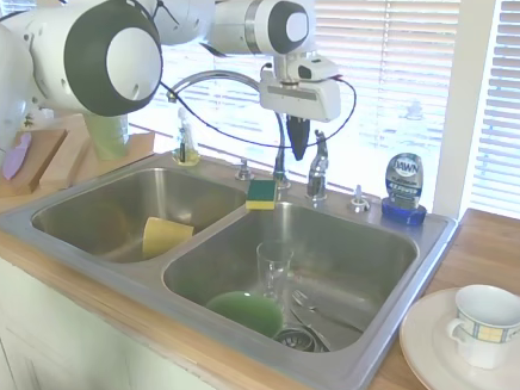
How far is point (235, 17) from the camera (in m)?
0.777
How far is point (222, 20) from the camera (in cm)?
79.1
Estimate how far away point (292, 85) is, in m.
0.882
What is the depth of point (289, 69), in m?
0.856
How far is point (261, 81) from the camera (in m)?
0.963
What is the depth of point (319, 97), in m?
0.840
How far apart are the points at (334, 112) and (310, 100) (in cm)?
5.0
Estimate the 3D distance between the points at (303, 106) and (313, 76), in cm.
7.6
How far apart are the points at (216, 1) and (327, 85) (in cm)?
24.4
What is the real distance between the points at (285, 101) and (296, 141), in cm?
8.2
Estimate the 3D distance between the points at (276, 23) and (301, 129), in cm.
23.7
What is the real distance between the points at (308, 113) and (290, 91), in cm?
6.3
